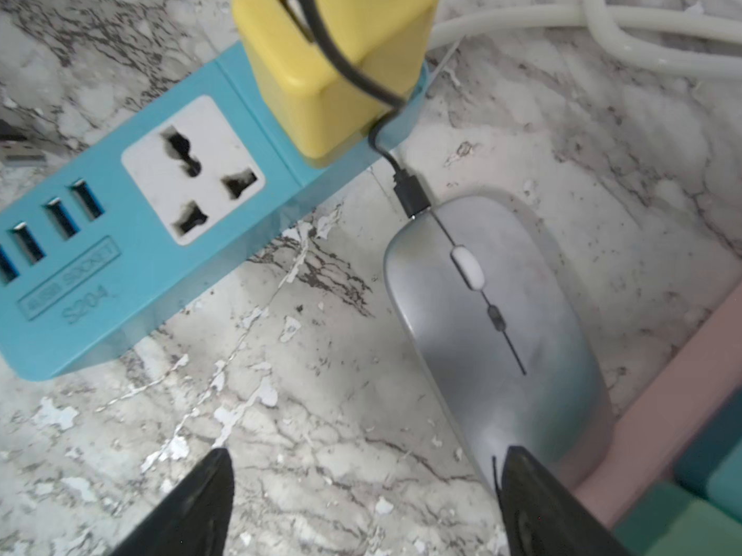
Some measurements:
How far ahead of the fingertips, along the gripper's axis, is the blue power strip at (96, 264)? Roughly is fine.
3cm forward.
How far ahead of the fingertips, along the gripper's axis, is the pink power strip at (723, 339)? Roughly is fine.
5cm forward.
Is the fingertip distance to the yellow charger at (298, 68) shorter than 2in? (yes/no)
no
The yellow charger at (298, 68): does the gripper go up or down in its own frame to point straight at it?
In the end effector's frame, pointing straight at the yellow charger at (298, 68) requires the gripper to move up.
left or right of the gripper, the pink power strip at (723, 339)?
Pretty sure it's right.
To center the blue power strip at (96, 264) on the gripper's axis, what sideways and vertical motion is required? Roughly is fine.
It's 8cm to the left and 4cm up in the gripper's frame.
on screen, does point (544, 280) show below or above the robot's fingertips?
Point (544, 280) appears above the robot's fingertips in the 2D image.
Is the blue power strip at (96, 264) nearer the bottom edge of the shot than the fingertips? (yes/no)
No.
